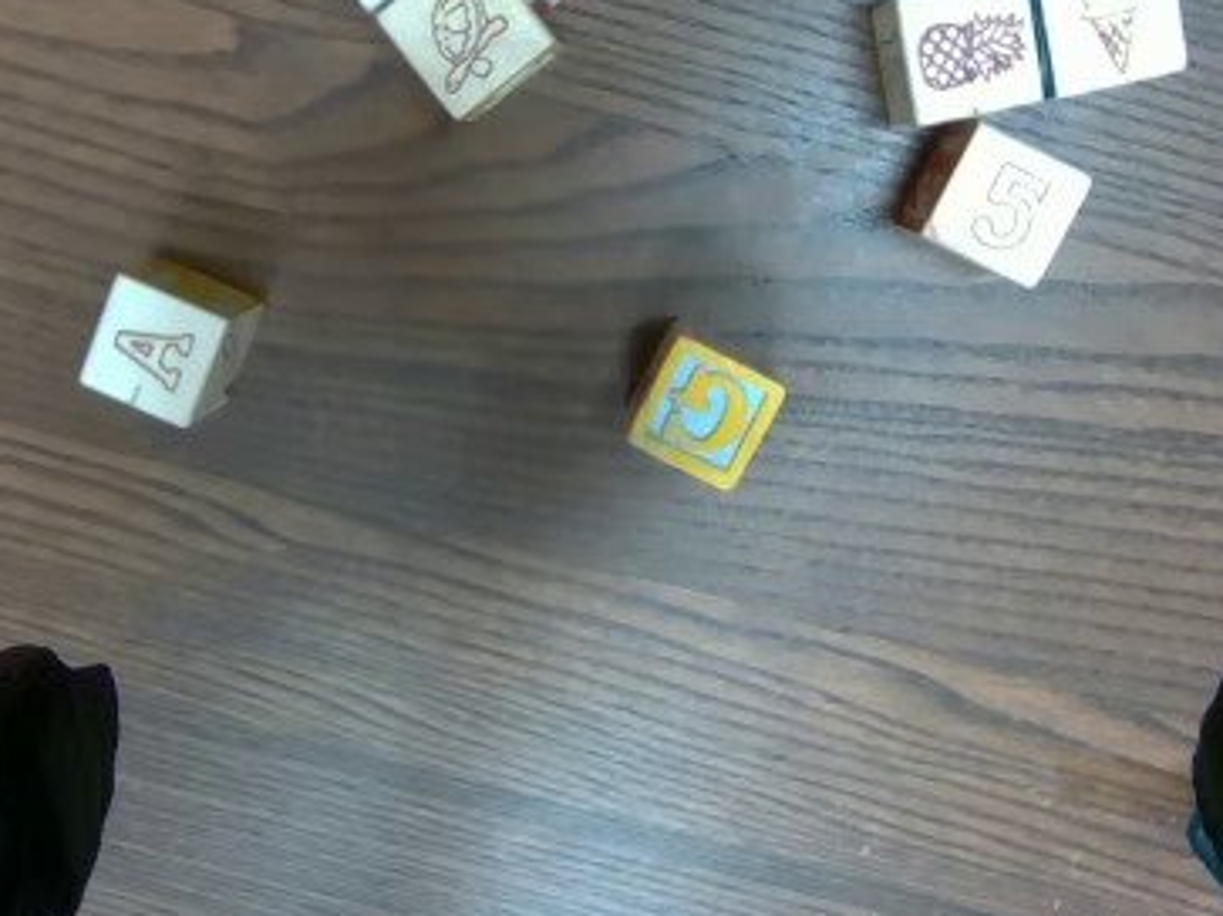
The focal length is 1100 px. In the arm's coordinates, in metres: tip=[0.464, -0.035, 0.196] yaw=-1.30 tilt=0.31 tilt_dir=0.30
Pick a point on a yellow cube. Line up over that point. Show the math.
Yellow cube: pixel (712, 399)
Where the gripper would land: (617, 344)
Error right in the picture ≈ 0.023 m
Error up in the picture ≈ -0.007 m
Picture right, in the arm's axes = (cos(yaw), sin(yaw)) = (cos(-1.30), sin(-1.30)) = (0.267, -0.964)
Picture up, in the arm's axes = (-sin(yaw), cos(yaw)) = (0.964, 0.267)
Move = error right × picture right + error up × picture up = 0.023 × (0.267, -0.964) + (-0.007) × (0.964, 0.267) = (-0.001, -0.024) m
New position = tip + move = (0.464, -0.035) + (-0.001, -0.024) = (0.463, -0.059) m
Distance to move = √((-0.001)² + (-0.024)²) = 0.024 m
Lined up before the move (within 0.02 m)? 0.024 ≥ 0.02, so no
